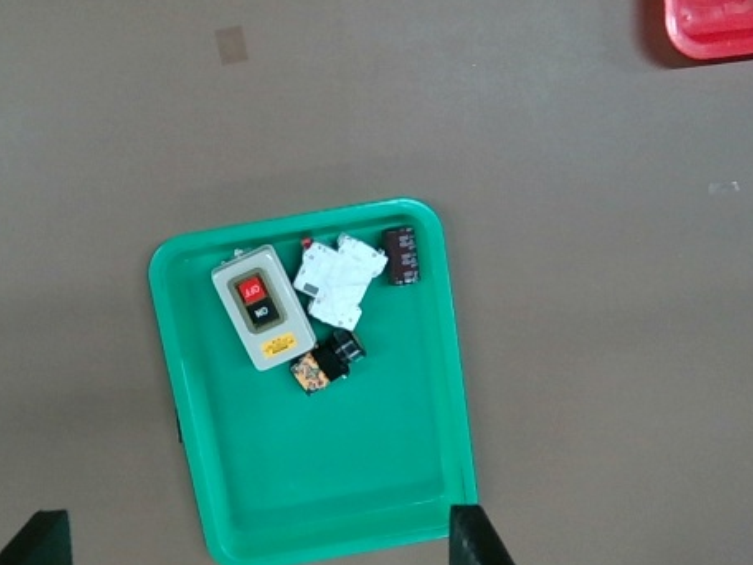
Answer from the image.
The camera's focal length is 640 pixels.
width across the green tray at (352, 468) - 27 cm
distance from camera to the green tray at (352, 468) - 63 cm
